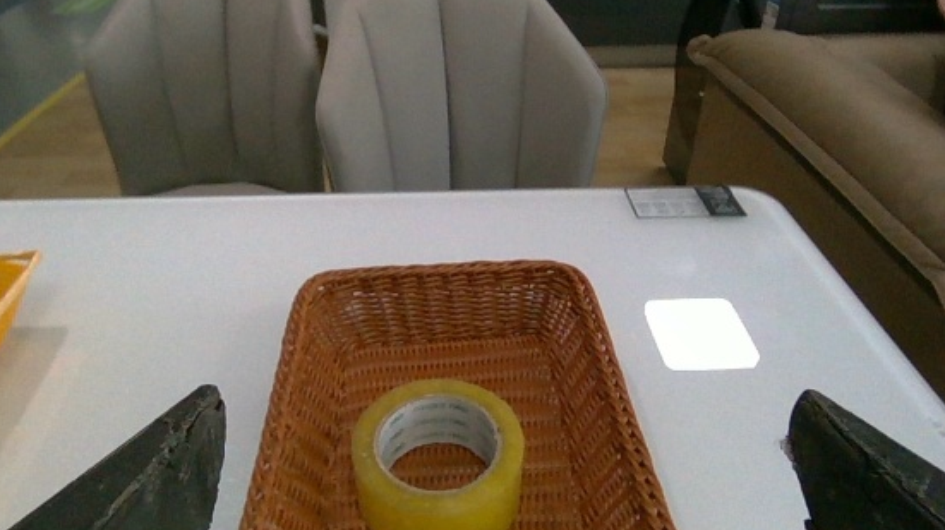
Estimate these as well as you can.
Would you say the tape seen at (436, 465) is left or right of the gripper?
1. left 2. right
1.
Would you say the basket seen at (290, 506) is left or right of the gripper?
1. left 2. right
1.
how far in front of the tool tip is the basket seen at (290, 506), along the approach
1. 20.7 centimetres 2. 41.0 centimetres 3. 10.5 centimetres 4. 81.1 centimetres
1.
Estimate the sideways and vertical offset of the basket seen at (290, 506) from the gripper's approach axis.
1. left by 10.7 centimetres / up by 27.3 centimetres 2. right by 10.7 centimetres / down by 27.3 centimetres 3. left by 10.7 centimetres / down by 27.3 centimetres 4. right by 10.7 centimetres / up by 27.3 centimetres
3.
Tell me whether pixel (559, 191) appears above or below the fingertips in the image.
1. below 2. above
2.
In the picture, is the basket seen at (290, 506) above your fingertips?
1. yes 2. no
2.
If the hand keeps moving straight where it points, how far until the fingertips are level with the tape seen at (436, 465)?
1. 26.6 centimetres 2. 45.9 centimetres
1.
